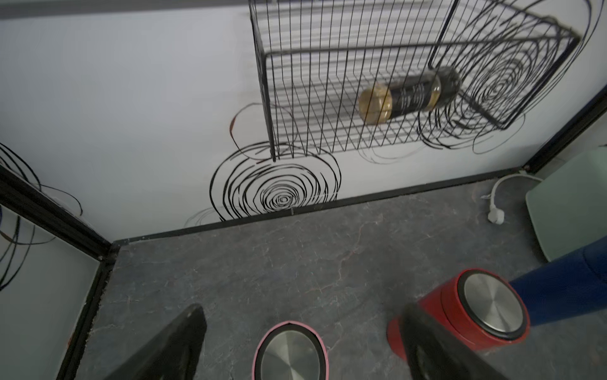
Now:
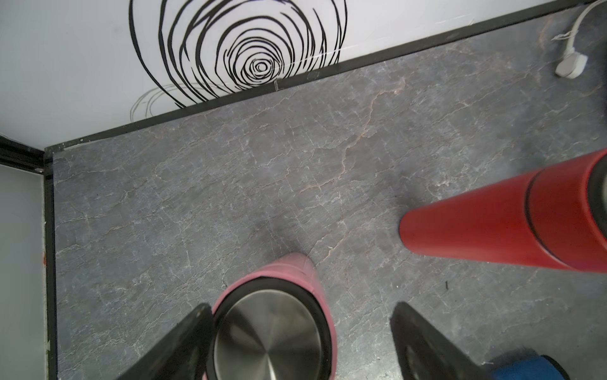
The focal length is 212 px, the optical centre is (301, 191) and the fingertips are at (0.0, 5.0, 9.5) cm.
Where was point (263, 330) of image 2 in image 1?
[287, 357]
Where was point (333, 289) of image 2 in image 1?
out of view
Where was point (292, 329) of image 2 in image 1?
[304, 353]
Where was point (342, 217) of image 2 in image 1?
[339, 319]
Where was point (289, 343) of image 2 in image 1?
[303, 361]
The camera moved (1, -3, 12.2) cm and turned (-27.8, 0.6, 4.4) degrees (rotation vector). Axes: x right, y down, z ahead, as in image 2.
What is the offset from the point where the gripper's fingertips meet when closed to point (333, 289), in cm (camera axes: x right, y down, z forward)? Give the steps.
Match in image 1: out of view, so can't triangulate
Estimated depth ≈ 30.6 cm
Right of the camera ≈ 4.6 cm
Down from the camera ≈ 13.2 cm
From the fingertips = (right, down, depth) - fingertips = (4.6, 13.2, 30.6) - (0.0, 5.0, 9.5) = (4.6, 8.2, 21.1) cm
Between the fingers? no
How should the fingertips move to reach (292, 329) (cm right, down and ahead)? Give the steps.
Match in image 1: (304, 353)
Lens distortion: small
Without the rotation = (304, 353) rotated by (27.8, -0.6, -4.4) degrees = (308, 226)
Disparity in y = 226 - 329 = -103 px
Pixels from centre = 226 - 191 = 35 px
Depth = (focal length * move down - pixels from centre * move ahead) / disparity = (212 * (-3) - 35 * 12.2) / (-103) = (-636 - 427) / (-103) = -1063 / (-103) = 10.3 cm
Right of the camera ≈ -0.4 cm
Down from the camera ≈ 6.2 cm
From the fingertips = (right, down, depth) - fingertips = (-0.4, 6.2, 10.3) - (0.0, 5.0, 9.5) = (-0.4, 1.2, 0.8) cm
Between the fingers? maybe
